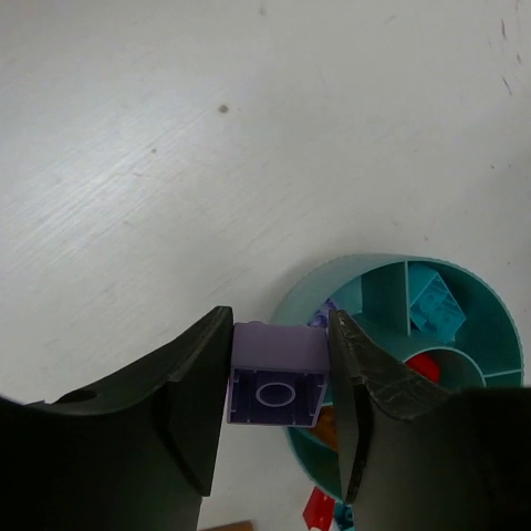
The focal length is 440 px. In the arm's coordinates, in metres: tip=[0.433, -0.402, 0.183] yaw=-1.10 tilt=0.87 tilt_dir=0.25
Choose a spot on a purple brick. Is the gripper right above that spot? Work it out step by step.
Purple brick: pixel (279, 365)
Where the gripper would land: (279, 318)
Error right in the picture ≈ -0.004 m
Error up in the picture ≈ -0.010 m
Picture right, in the arm's axes = (cos(yaw), sin(yaw)) = (cos(-1.10), sin(-1.10)) = (0.454, -0.891)
Picture up, in the arm's axes = (-sin(yaw), cos(yaw)) = (0.891, 0.454)
Move = error right × picture right + error up × picture up = -0.004 × (0.454, -0.891) + (-0.010) × (0.891, 0.454) = (-0.011, -0.001) m
New position = tip + move = (0.433, -0.402) + (-0.011, -0.001) = (0.422, -0.403) m
Distance to move = √((-0.011)² + (-0.001)²) = 0.011 m
Lined up (within 0.02 m)? 0.011 < 0.02, so yes
